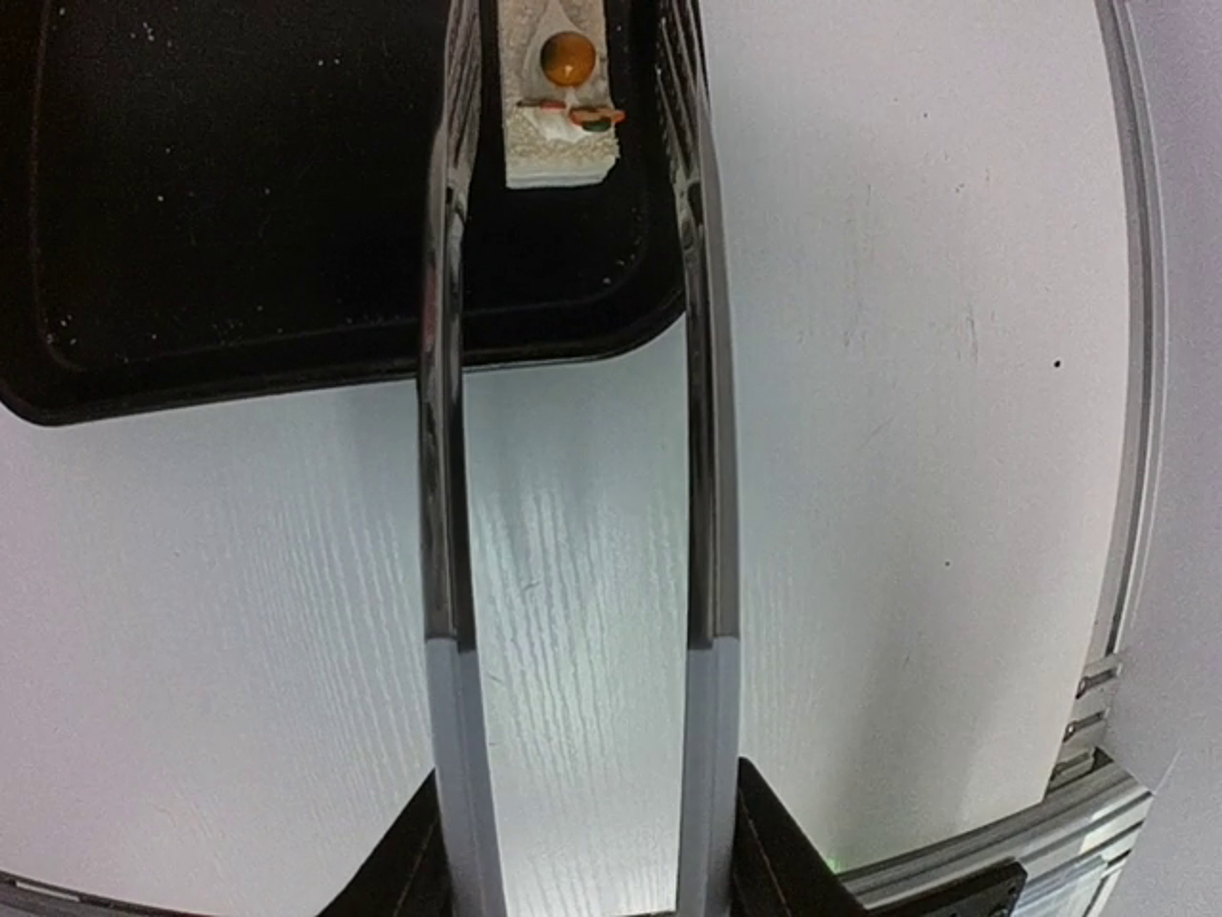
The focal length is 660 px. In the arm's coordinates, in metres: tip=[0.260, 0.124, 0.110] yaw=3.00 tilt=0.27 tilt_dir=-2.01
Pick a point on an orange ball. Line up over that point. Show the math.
Orange ball: pixel (568, 60)
Going straight down, the gripper lands at: (562, 552)
Error right in the picture ≈ 0.002 m
Error up in the picture ≈ 0.135 m
Picture right, in the arm's axes = (cos(yaw), sin(yaw)) = (cos(3.00), sin(3.00)) = (-0.990, 0.141)
Picture up, in the arm's axes = (-sin(yaw), cos(yaw)) = (-0.141, -0.990)
Move = error right × picture right + error up × picture up = 0.002 × (-0.990, 0.141) + 0.135 × (-0.141, -0.990) = (-0.021, -0.133) m
New position = tip + move = (0.260, 0.124) + (-0.021, -0.133) = (0.239, -0.009) m
Distance to move = √((-0.021)² + (-0.133)²) = 0.135 m
Lined up before moving (within 0.02 m)? 0.135 ≥ 0.02, so no
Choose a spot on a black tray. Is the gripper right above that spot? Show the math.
Black tray: pixel (231, 232)
Going straight down, the gripper lands at: (562, 552)
Error right in the picture ≈ -0.101 m
Error up in the picture ≈ 0.105 m
Picture right, in the arm's axes = (cos(yaw), sin(yaw)) = (cos(3.00), sin(3.00)) = (-0.990, 0.141)
Picture up, in the arm's axes = (-sin(yaw), cos(yaw)) = (-0.141, -0.990)
Move = error right × picture right + error up × picture up = -0.101 × (-0.990, 0.141) + 0.105 × (-0.141, -0.990) = (0.085, -0.118) m
New position = tip + move = (0.260, 0.124) + (0.085, -0.118) = (0.345, 0.006) m
Distance to move = √(0.085² + (-0.118)²) = 0.145 m
Lined up (within 0.02 m)? 0.145 ≥ 0.02, so no
